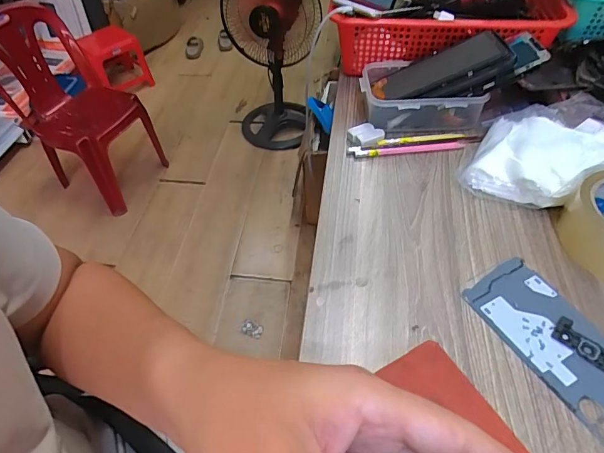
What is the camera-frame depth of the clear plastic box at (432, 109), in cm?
51.5
